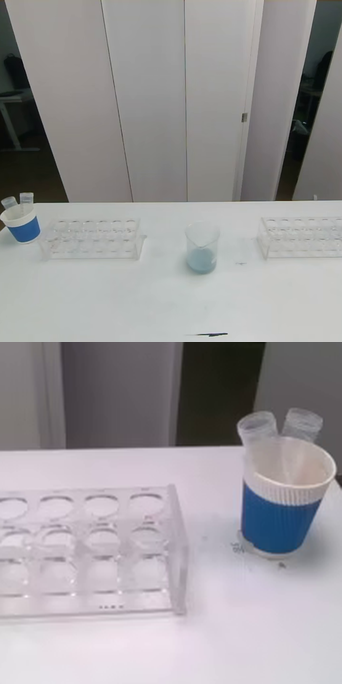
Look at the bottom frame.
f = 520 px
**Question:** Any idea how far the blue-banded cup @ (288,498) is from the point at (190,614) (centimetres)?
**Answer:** Somewhere around 12.2 centimetres.

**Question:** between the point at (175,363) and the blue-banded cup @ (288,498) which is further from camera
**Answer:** The farther one is the point at (175,363).

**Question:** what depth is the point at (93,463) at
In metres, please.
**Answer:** The camera is 0.578 metres from the point at (93,463).

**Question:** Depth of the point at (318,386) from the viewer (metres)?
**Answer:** Looks like 1.553 metres.

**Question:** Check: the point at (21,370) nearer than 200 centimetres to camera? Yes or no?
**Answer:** Yes

